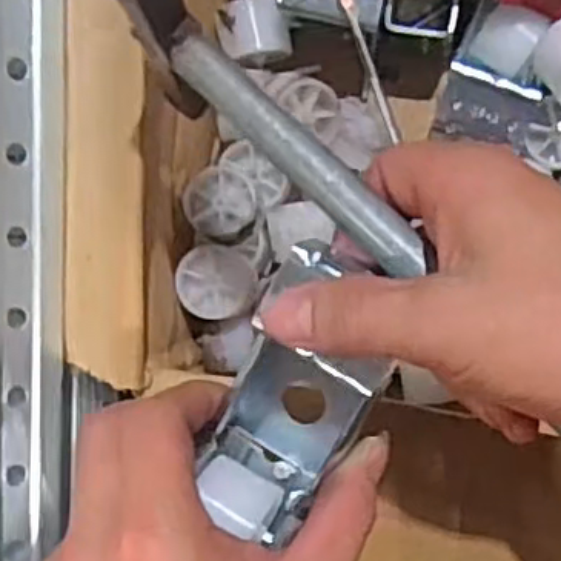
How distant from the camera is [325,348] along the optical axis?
266 millimetres

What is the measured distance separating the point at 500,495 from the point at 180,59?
0.699 feet

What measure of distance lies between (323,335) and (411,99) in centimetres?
24.1

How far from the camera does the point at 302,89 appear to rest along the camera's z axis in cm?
44.2

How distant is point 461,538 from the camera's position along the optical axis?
15.14 inches

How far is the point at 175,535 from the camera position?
0.27 metres

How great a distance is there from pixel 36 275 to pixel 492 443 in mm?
217

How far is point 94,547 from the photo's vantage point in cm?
27.2

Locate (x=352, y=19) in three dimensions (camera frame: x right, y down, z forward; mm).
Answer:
(34, -118, 428)

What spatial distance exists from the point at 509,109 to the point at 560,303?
23.4 cm

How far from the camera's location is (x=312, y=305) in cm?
27.0

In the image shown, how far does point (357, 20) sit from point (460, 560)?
0.815ft

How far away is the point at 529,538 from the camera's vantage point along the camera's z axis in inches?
14.82

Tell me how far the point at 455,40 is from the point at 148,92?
6.72 inches

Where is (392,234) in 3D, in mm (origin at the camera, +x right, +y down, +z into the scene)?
(36, -14, 288)

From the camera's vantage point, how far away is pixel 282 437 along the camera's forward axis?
345mm

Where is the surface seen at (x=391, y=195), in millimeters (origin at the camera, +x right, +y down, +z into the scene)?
(36, -27, 294)

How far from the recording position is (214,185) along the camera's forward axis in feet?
1.46
